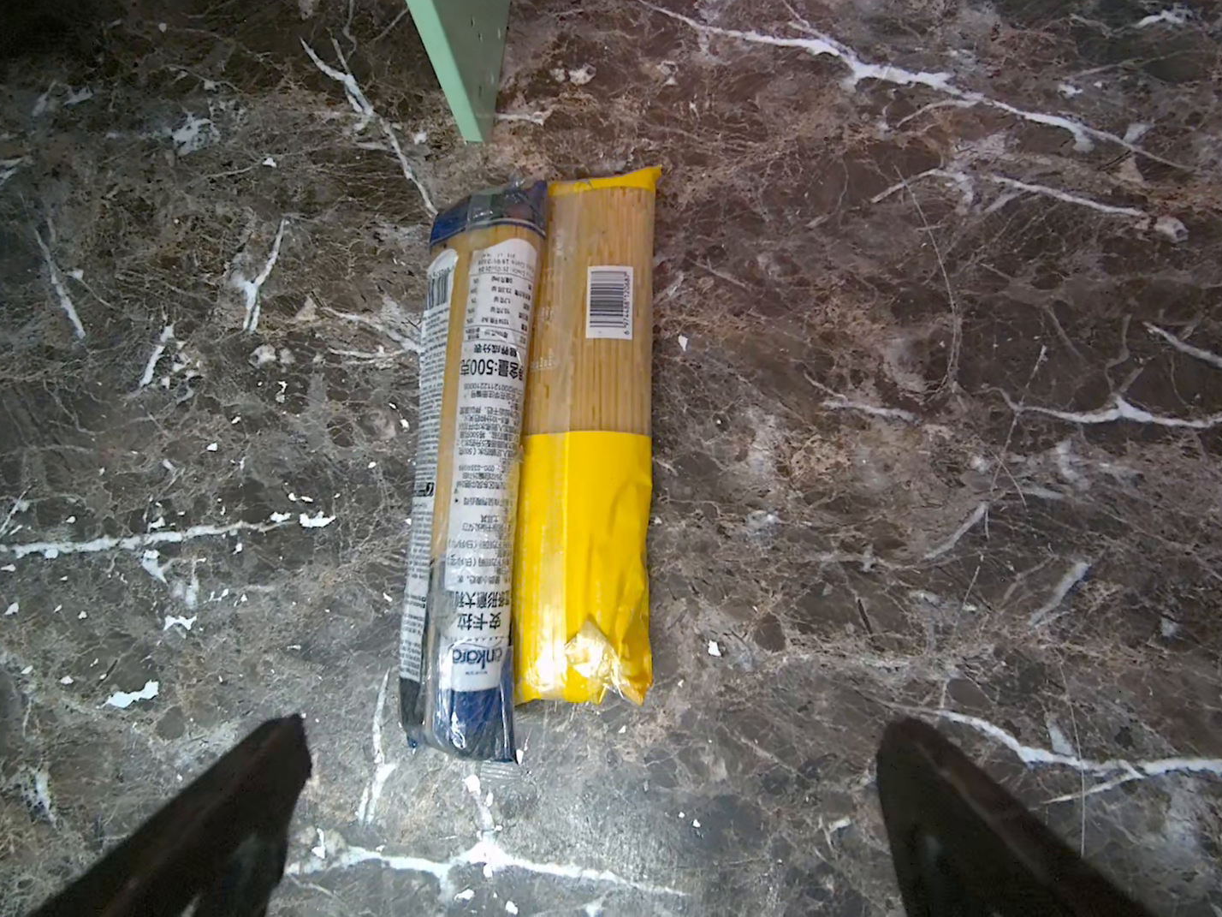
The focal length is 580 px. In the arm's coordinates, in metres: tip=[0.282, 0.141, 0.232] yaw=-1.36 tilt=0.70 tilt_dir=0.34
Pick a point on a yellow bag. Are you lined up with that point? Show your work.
Yellow bag: pixel (588, 468)
Where the gripper would land, going straight down: (626, 625)
Offset right in the image: about -0.018 m
Offset up in the image: about 0.070 m
Image right, in the arm's axes = (cos(yaw), sin(yaw)) = (cos(-1.36), sin(-1.36)) = (0.209, -0.978)
Image up, in the arm's axes = (-sin(yaw), cos(yaw)) = (0.978, 0.209)
Move = offset right * image right + offset up * image up = -0.018 * (0.209, -0.978) + 0.070 * (0.978, 0.209) = (0.065, 0.032) m
New position = tip + move = (0.282, 0.141) + (0.065, 0.032) = (0.347, 0.173) m
Length of the move = sqrt(0.065^2 + 0.032^2) = 0.072 m
Lined up (within 0.02 m)? 0.072 >= 0.02, so no
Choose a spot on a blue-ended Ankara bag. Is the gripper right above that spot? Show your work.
Blue-ended Ankara bag: pixel (472, 468)
Where the gripper would land, going straight down: (626, 625)
Offset right in the image: about -0.072 m
Offset up in the image: about 0.069 m
Image right, in the arm's axes = (cos(yaw), sin(yaw)) = (cos(-1.36), sin(-1.36)) = (0.209, -0.978)
Image up, in the arm's axes = (-sin(yaw), cos(yaw)) = (0.978, 0.209)
Move = offset right * image right + offset up * image up = -0.072 * (0.209, -0.978) + 0.069 * (0.978, 0.209) = (0.052, 0.085) m
New position = tip + move = (0.282, 0.141) + (0.052, 0.085) = (0.334, 0.226) m
Length of the move = sqrt(0.052^2 + 0.085^2) = 0.100 m
Lined up (within 0.02 m)? 0.100 >= 0.02, so no
